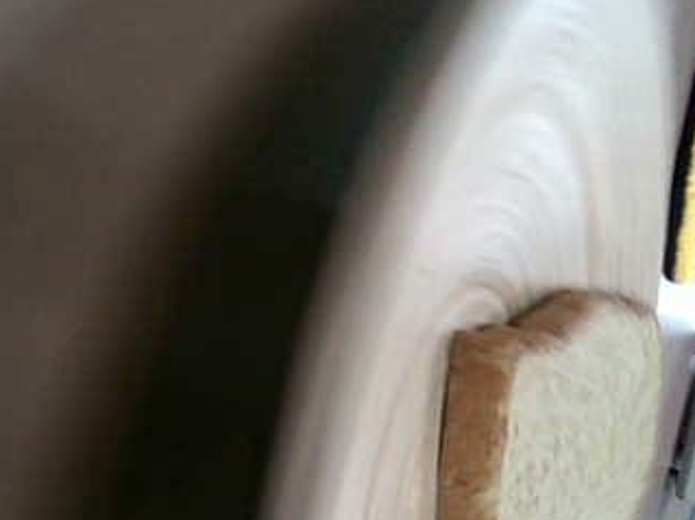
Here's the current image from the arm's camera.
Out of the spot at pixel <404, 225> and the spot at pixel <458, 277>, the one further from the camera is the spot at pixel <458, 277>.
From the viewpoint, the spot at pixel <672, 83> is farther than the spot at pixel <249, 442> by approximately 38 cm.
Straight-line distance, the spot at pixel <186, 5> to the spot at pixel <404, 225>: 7 cm.
The distance between the lens and the spot at pixel <476, 314> is 25 cm.
A straight line from the spot at pixel <458, 277> to the spot at pixel <249, 442> would be 8 cm long.
Depth-wise, of the spot at pixel <391, 246> and the spot at pixel <186, 5>, the nearer is the spot at pixel <186, 5>.
